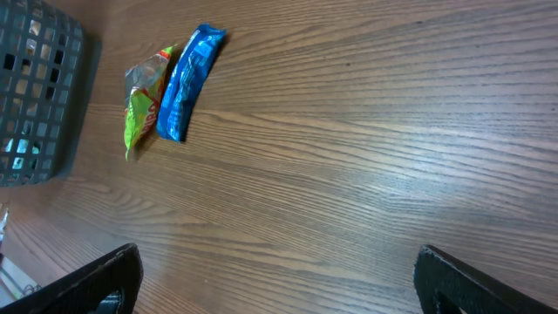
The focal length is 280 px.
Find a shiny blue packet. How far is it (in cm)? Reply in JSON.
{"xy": [190, 72], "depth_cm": 42.4}
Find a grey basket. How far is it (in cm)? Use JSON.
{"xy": [49, 51], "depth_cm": 52.0}
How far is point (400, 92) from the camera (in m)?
0.302
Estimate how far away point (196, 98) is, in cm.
45.2
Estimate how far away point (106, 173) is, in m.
0.554
